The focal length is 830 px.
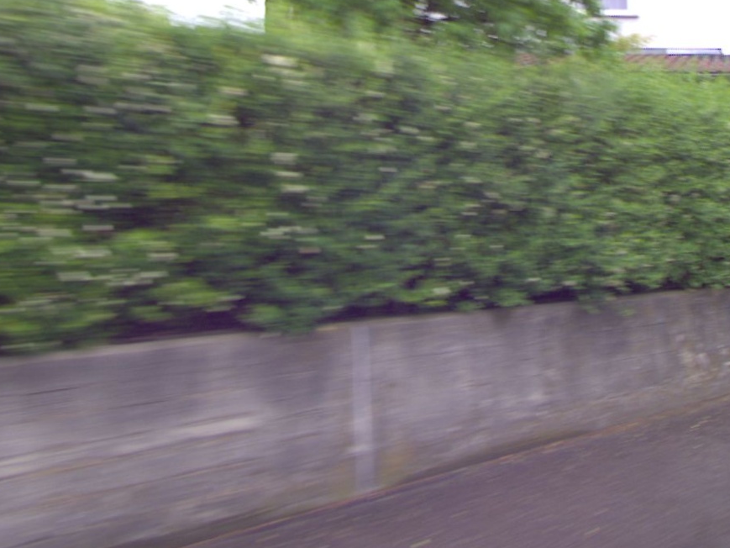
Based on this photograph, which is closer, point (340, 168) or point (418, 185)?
point (340, 168)

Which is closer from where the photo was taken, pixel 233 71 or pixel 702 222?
pixel 233 71

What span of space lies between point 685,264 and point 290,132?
3.68m

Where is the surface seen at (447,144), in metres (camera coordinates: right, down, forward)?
(0.46, -0.69, 4.60)

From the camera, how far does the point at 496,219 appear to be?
4981mm

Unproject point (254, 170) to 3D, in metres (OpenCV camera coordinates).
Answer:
(-0.51, -0.46, 3.82)

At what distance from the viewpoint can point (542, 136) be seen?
508 centimetres

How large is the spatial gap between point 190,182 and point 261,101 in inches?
19.3

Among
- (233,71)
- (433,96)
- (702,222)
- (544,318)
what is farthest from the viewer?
(702,222)

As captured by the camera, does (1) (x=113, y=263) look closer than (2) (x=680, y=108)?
Yes

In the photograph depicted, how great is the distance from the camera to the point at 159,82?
138 inches

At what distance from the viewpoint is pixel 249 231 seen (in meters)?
3.85

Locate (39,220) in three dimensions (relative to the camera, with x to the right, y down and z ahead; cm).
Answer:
(-127, -20, 323)

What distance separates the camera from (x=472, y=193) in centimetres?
476

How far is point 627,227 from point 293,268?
2642mm

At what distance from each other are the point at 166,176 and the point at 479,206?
1.88m

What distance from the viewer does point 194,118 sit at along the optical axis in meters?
3.61

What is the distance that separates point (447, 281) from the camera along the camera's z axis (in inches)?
186

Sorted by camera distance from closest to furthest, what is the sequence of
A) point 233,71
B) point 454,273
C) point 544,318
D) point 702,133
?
point 233,71 < point 454,273 < point 544,318 < point 702,133

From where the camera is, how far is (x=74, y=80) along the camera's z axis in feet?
10.6

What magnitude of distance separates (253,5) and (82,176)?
1203mm

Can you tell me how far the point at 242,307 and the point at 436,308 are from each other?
1.21 metres

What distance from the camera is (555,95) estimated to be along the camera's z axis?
5.21m
